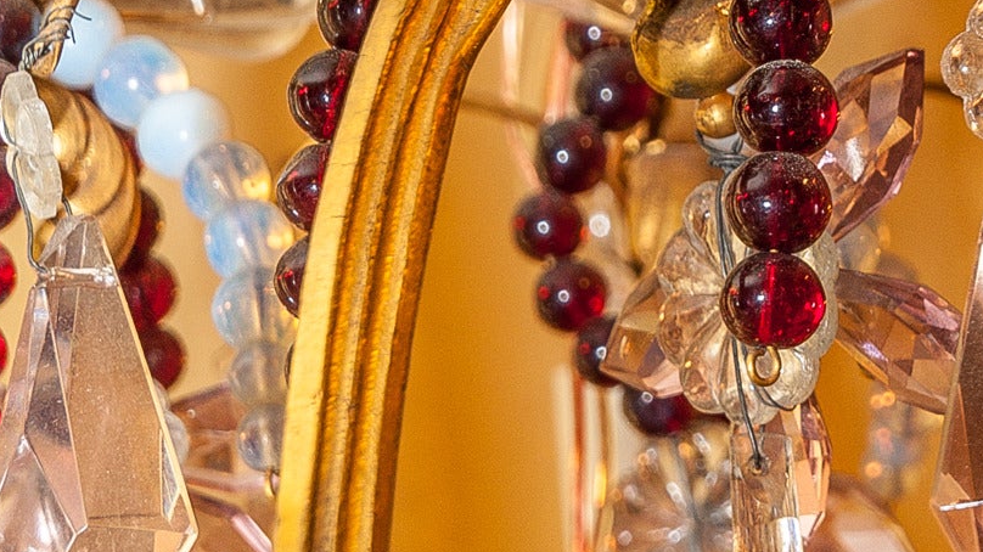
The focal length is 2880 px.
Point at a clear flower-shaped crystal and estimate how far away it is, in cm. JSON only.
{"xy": [711, 334], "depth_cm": 36.7}
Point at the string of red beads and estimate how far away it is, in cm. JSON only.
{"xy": [763, 40], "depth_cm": 32.9}
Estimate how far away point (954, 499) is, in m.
0.326
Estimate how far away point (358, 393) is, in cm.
35.8
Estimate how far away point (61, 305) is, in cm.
35.0
